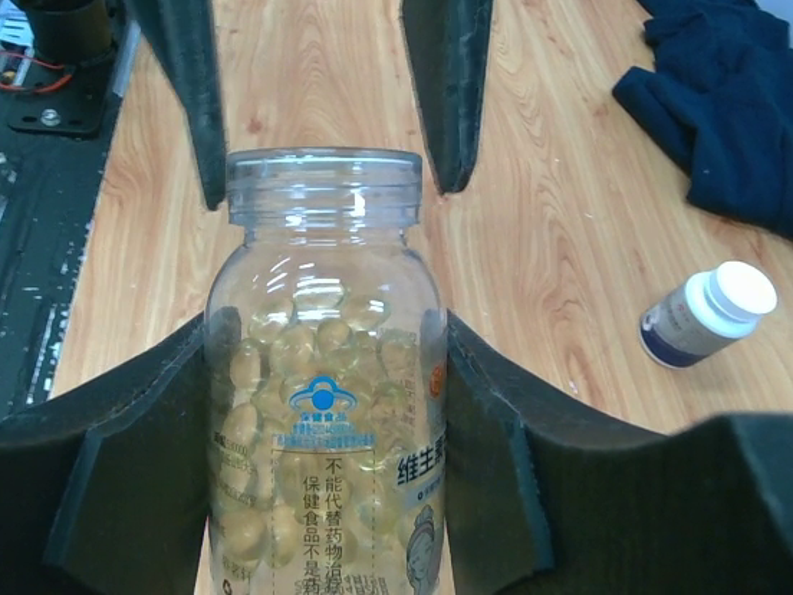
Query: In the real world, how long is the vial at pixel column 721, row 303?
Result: 0.095 metres.
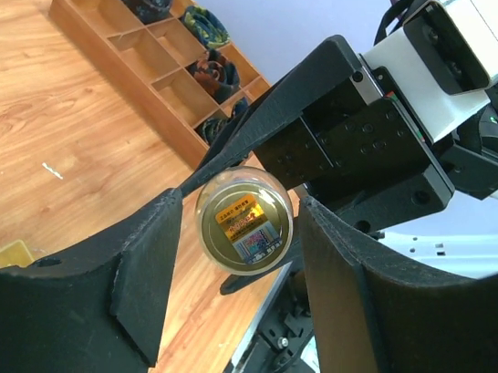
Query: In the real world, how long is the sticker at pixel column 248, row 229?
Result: 0.026 metres.
